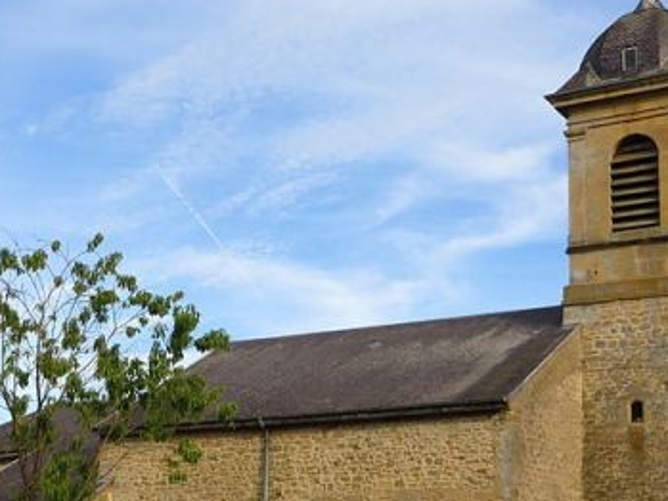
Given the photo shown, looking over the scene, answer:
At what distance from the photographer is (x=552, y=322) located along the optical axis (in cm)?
2683

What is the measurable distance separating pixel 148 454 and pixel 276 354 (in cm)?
457

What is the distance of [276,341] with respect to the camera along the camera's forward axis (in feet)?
103

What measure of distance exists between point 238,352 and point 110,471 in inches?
227

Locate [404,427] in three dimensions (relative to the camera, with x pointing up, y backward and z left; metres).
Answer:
(-3.47, -23.66, -1.39)

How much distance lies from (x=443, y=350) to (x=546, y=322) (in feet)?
7.94

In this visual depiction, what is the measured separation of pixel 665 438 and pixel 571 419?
188 cm

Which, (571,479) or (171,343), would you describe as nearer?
(171,343)

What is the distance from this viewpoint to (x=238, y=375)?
29496 millimetres

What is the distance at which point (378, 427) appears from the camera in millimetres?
24005

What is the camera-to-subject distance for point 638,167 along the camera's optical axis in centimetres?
2660

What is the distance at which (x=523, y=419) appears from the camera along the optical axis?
75.1 feet

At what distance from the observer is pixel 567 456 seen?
80.2ft

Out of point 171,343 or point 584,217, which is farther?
point 584,217

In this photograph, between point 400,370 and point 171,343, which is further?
point 400,370

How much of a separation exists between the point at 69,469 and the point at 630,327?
43.0 ft

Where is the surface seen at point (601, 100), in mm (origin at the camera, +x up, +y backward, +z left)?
(3299, -27079, -5906)

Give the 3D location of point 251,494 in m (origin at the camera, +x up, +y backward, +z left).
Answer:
(-5.15, -25.34, 1.74)

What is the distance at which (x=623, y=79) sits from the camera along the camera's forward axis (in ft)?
88.1

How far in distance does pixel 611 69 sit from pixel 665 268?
15.8 feet

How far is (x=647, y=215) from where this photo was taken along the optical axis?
2622cm
